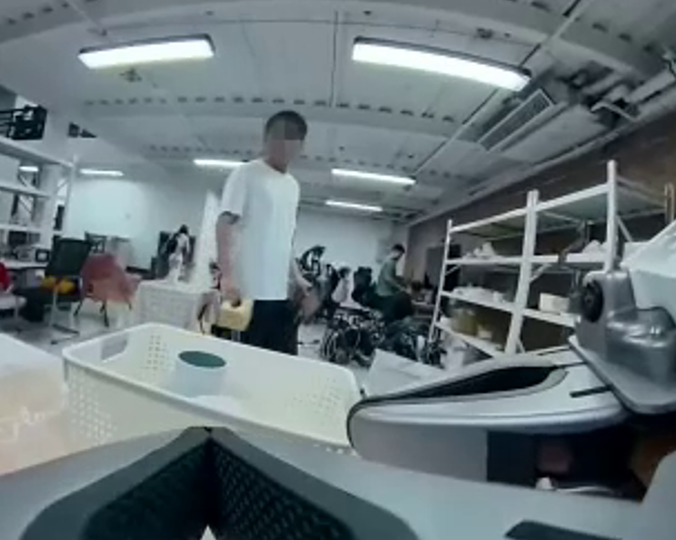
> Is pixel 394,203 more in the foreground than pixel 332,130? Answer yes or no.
No
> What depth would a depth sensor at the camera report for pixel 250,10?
~2.0 meters
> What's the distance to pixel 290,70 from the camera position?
~2.9 meters
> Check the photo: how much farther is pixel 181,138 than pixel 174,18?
~2.4 meters
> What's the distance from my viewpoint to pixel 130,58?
~2.0 meters
